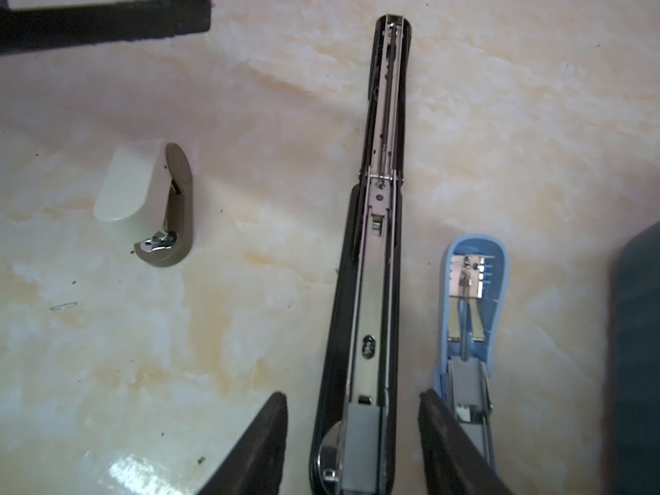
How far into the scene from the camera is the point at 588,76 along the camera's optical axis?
21.6 cm

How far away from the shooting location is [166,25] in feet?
0.353

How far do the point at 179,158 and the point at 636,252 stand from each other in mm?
263

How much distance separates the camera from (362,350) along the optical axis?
112 millimetres

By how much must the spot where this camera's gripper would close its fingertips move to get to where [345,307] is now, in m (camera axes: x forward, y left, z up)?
(0.047, -0.001, 0.022)

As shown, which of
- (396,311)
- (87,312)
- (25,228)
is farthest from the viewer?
(25,228)

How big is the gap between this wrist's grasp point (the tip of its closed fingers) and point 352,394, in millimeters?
11

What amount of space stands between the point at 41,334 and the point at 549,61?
39.2 cm

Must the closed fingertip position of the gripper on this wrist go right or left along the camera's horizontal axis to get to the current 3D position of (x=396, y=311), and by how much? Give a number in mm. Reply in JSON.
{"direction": "right", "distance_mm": 23}

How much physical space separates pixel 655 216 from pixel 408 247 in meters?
0.166

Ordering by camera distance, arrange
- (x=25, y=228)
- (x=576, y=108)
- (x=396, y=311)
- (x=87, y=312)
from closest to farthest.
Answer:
1. (x=396, y=311)
2. (x=87, y=312)
3. (x=25, y=228)
4. (x=576, y=108)

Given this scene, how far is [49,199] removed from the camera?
184 millimetres

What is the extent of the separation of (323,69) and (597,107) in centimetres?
21.9

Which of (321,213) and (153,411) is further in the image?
(321,213)

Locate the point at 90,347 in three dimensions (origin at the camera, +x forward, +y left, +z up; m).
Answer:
(0.148, 0.118, -0.046)

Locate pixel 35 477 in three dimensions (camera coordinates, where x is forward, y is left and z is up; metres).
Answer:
(0.127, 0.124, -0.091)

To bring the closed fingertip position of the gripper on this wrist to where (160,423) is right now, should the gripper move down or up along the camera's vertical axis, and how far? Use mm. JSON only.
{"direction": "down", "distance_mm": 25}

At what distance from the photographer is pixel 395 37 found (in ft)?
0.633

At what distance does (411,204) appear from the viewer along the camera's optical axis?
173mm

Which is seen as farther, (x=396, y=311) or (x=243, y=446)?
(x=396, y=311)

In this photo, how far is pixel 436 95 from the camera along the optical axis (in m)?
0.211

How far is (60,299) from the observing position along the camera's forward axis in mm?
158

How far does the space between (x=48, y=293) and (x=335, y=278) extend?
0.153m

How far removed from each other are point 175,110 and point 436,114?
0.631ft

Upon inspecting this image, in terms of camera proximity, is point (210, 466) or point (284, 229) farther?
point (284, 229)

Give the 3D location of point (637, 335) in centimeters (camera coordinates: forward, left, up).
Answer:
(11.5, -14.1, -3.7)

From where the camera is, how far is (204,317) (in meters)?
0.151
